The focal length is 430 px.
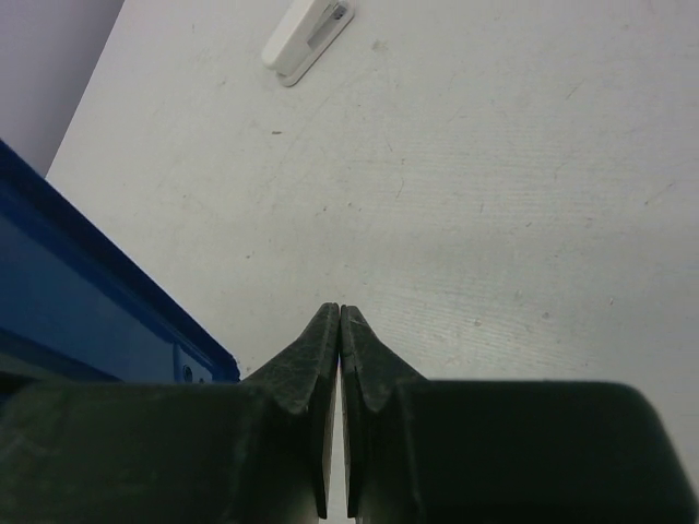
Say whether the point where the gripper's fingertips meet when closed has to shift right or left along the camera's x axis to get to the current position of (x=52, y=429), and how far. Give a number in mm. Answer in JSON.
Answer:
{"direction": "left", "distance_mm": 19}

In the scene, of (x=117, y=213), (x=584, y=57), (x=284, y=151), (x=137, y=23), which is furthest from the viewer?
(x=137, y=23)

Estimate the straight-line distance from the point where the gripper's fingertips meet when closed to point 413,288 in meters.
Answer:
0.176

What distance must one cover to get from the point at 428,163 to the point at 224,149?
0.758 ft

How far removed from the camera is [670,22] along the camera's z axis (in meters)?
0.300

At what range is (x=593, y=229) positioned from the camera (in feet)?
0.912

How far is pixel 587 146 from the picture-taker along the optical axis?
0.297 metres

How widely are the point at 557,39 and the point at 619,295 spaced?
0.680 feet

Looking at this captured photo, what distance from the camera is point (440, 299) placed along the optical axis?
1.006 ft

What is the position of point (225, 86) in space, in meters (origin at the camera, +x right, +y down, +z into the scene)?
(-0.140, -0.201, 0.493)

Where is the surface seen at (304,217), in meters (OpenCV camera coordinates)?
(-0.038, -0.038, 0.382)

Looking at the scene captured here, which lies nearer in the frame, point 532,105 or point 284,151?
point 532,105

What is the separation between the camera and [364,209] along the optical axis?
35.9 cm

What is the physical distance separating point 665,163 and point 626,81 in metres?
0.070

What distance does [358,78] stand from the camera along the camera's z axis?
0.409 m

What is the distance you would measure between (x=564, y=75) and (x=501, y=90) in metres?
0.045

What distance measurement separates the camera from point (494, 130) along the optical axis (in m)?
0.331

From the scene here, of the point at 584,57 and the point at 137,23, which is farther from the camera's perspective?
the point at 137,23

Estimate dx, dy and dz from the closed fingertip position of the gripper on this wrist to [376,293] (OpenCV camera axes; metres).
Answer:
(0.025, 0.006, 0.180)

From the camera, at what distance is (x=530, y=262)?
28.8 cm

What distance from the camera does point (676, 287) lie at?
249 millimetres

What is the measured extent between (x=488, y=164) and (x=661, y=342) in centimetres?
16.2

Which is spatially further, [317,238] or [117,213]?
[117,213]

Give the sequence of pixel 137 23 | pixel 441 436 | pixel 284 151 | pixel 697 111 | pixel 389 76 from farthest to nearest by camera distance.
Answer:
pixel 137 23 → pixel 284 151 → pixel 389 76 → pixel 697 111 → pixel 441 436

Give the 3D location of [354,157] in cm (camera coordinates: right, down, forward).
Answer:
(0.6, -9.1, 38.1)

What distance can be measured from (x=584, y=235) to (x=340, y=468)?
8.99 inches

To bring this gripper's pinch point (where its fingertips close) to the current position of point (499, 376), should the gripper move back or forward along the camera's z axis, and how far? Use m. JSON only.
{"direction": "forward", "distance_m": 0.125}
